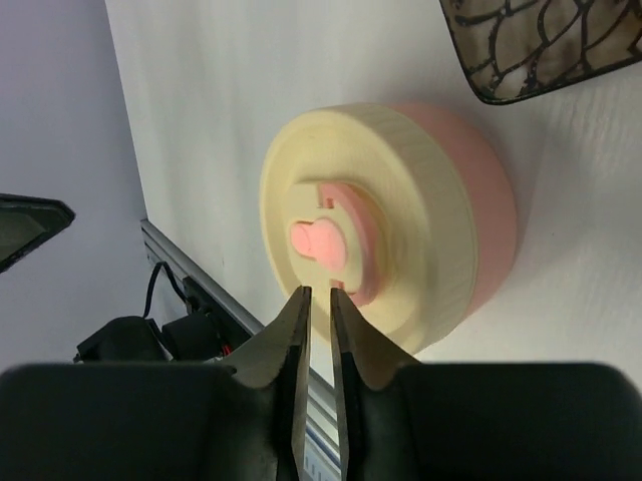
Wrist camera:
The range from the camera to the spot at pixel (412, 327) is 14.7 cm.
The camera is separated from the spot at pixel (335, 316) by 11.6 cm.
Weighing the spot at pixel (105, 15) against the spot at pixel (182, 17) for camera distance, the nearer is the spot at pixel (182, 17).
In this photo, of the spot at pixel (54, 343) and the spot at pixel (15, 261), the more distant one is the spot at pixel (54, 343).
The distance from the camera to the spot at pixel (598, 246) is 14.8 cm.
